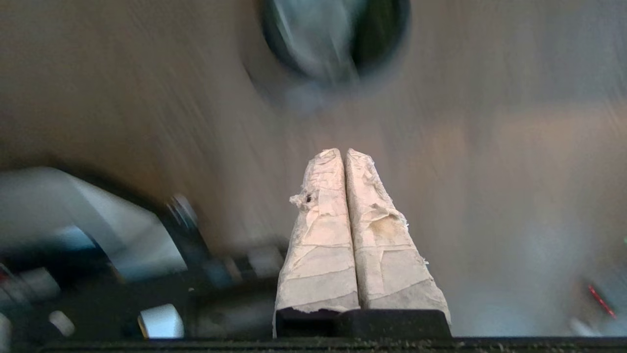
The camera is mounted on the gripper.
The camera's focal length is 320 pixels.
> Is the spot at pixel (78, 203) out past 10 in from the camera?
Yep
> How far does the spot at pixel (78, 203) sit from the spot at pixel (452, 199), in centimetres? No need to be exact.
That's roughly 86 cm.
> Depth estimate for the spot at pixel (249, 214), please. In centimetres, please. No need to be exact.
It's 77 cm away.
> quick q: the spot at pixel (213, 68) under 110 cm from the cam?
Yep
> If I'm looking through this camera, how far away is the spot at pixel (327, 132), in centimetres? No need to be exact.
It's about 78 cm away.
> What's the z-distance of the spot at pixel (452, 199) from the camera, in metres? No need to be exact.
Somewhere near 0.90 m.
